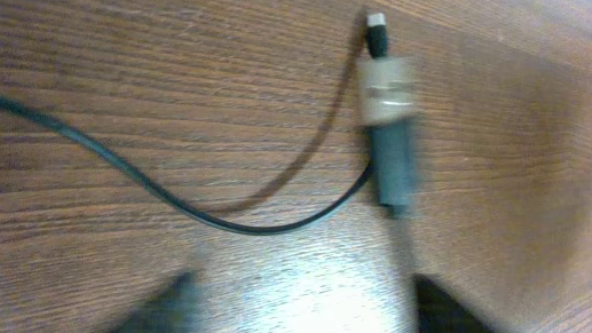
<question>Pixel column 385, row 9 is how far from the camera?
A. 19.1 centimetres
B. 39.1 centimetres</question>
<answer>A</answer>
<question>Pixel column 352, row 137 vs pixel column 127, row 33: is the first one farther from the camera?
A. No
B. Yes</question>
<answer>B</answer>
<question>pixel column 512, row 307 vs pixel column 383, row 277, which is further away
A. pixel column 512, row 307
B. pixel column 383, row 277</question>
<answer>A</answer>
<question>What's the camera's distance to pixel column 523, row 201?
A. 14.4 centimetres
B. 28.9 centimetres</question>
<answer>B</answer>
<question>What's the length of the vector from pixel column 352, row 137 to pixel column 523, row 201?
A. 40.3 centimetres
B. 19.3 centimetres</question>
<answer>B</answer>
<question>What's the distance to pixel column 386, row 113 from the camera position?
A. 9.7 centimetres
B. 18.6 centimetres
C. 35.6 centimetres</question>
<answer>B</answer>
